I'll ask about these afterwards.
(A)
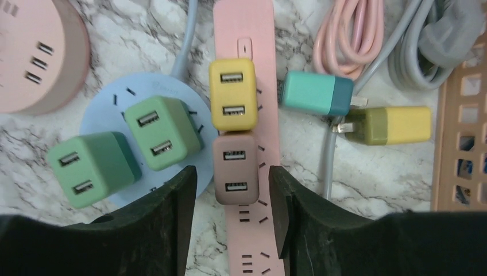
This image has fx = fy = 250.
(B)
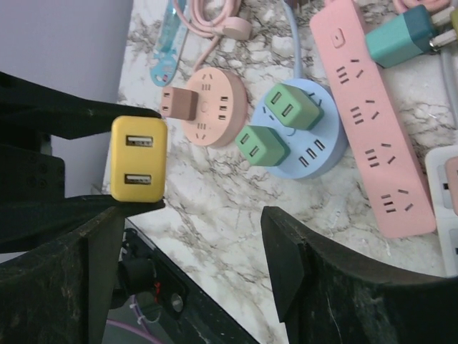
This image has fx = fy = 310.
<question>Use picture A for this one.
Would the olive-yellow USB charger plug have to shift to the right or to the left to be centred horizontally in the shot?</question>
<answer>Left</answer>
